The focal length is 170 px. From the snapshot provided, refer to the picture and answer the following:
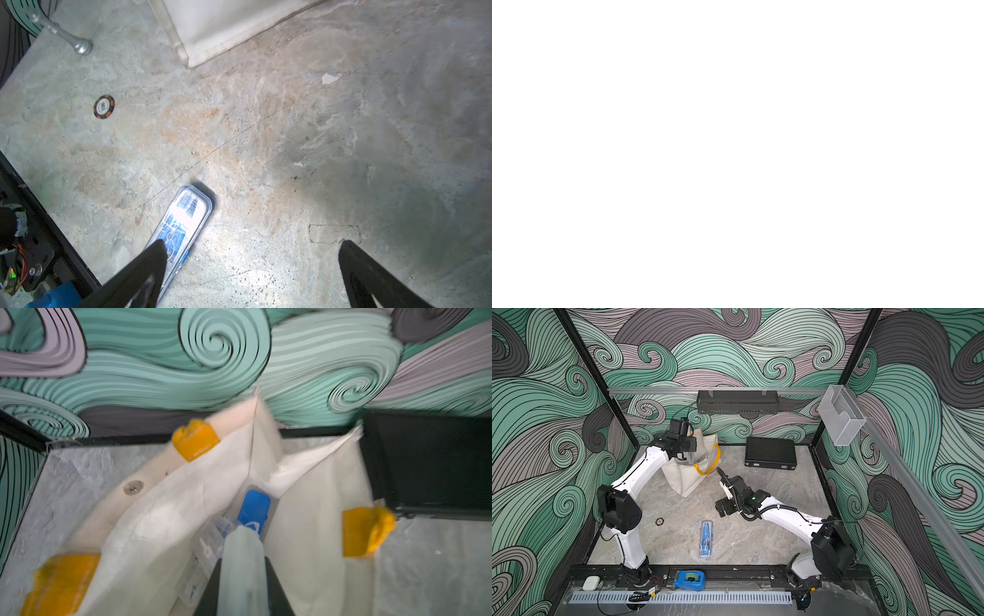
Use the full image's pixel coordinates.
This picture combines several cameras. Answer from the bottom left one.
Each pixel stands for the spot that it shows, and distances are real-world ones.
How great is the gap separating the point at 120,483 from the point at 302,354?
0.308 m

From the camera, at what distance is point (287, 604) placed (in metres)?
0.063

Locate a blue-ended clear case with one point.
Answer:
(254, 511)

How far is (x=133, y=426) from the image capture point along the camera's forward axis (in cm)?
39.7

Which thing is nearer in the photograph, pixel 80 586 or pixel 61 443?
pixel 80 586

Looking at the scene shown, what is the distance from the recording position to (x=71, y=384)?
29.8cm

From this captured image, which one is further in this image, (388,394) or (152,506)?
(388,394)

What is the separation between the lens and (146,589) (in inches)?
8.49

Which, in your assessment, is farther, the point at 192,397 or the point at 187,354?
the point at 192,397

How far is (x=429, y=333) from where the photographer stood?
27.2 cm

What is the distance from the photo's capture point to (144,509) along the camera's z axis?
0.601 feet

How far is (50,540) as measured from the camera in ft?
1.056

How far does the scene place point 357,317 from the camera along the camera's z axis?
0.804 ft

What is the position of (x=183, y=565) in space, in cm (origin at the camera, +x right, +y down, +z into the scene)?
(-9.1, 14.4, 26.8)

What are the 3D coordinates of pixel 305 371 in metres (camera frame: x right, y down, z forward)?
(0.114, -0.160, 0.312)

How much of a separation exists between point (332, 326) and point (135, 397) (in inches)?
13.90

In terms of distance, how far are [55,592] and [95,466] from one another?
12.87 inches

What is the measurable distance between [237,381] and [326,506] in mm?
249
